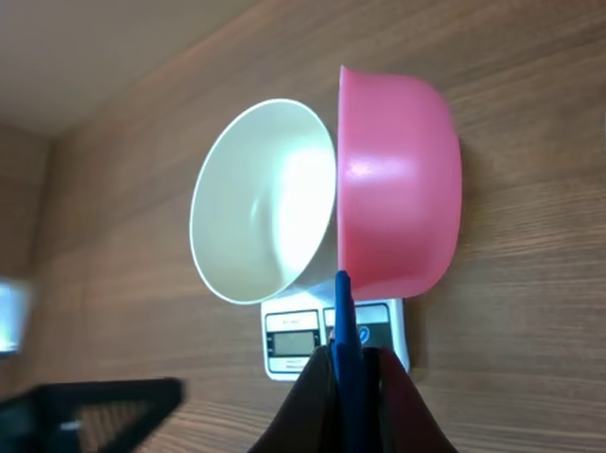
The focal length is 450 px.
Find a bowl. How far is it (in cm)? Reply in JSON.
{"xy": [265, 191], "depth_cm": 43.0}
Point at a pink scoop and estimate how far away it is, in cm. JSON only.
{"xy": [399, 166], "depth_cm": 11.1}
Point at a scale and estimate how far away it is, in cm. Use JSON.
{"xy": [298, 310], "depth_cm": 40.9}
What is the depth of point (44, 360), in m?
0.75
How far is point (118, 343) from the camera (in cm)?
62.2
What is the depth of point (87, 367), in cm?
66.0
